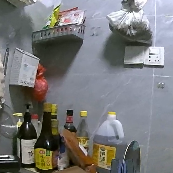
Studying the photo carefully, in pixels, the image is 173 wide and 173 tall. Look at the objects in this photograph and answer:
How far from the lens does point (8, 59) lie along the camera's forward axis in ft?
2.38

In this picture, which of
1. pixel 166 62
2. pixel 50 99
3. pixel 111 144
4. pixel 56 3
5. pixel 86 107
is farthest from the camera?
pixel 56 3

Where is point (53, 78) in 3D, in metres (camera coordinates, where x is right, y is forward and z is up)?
(-0.171, 0.895, 0.047)

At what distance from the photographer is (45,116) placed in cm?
65.2

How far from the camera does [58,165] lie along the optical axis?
0.63 metres

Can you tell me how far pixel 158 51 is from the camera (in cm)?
69.5

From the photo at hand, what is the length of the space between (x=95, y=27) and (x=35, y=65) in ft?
1.13

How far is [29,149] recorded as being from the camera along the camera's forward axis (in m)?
0.64

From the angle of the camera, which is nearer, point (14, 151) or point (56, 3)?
point (14, 151)

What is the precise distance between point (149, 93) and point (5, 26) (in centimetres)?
69.3

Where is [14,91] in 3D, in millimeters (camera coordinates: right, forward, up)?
(-335, 767, -10)

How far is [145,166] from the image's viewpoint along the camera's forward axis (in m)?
0.64

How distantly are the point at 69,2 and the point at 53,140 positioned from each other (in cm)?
76.4

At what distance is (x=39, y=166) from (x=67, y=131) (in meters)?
0.17

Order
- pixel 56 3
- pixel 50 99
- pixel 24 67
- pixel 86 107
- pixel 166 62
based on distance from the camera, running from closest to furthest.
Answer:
1. pixel 166 62
2. pixel 24 67
3. pixel 86 107
4. pixel 50 99
5. pixel 56 3

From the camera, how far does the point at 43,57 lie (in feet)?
3.09

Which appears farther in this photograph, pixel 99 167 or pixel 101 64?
pixel 101 64

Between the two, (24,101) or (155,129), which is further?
(24,101)

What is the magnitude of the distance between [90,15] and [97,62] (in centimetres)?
27.5

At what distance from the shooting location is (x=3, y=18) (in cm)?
67.6

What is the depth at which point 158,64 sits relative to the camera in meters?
0.69

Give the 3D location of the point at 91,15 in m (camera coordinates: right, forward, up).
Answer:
(0.015, 0.869, 0.375)

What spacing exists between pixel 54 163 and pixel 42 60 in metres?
0.55
